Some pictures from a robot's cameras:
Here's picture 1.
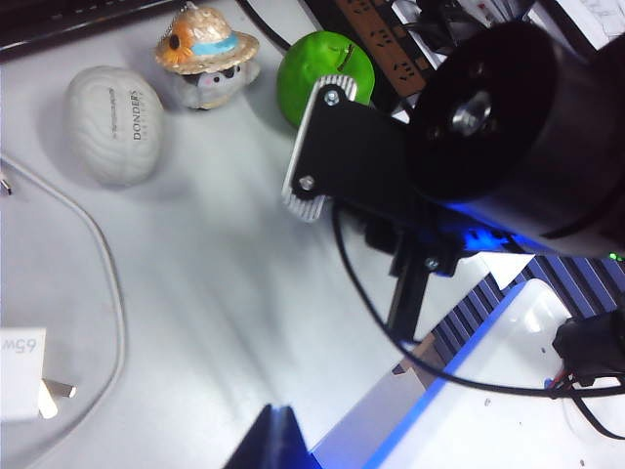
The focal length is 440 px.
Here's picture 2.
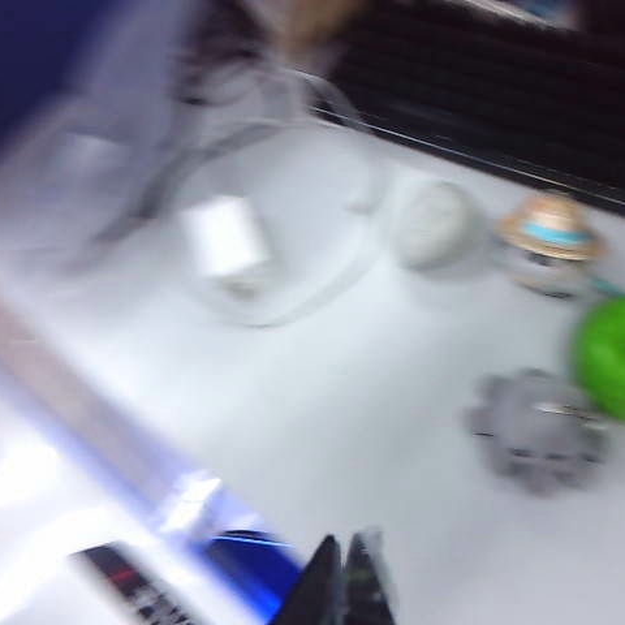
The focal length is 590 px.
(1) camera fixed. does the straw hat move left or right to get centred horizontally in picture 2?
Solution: Left.
